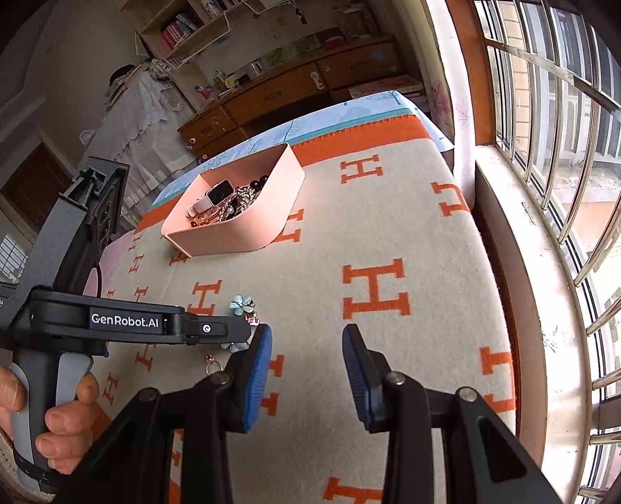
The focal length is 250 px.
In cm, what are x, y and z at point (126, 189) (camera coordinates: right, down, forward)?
(-130.3, -46.8, 137.7)

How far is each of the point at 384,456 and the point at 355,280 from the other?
4.80 inches

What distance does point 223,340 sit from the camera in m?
0.153

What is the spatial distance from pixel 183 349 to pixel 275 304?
0.366 feet

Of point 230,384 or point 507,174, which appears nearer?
point 230,384

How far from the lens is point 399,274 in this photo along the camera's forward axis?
0.541 ft

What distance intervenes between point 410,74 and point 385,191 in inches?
34.66

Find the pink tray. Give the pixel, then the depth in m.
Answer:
[241,230], 0.226 m

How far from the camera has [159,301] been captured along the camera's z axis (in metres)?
0.279

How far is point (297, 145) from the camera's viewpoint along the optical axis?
364mm

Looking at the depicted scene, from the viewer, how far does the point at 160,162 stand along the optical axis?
3.970 feet

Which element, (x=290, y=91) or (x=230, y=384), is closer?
(x=230, y=384)

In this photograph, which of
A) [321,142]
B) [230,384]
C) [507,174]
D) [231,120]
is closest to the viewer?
[230,384]

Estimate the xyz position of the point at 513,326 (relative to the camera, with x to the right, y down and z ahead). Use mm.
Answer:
(571, 197, 500)

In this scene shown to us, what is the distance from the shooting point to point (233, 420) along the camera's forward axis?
59mm

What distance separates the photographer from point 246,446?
128 mm

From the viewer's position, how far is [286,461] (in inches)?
4.48

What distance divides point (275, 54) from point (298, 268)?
1599mm
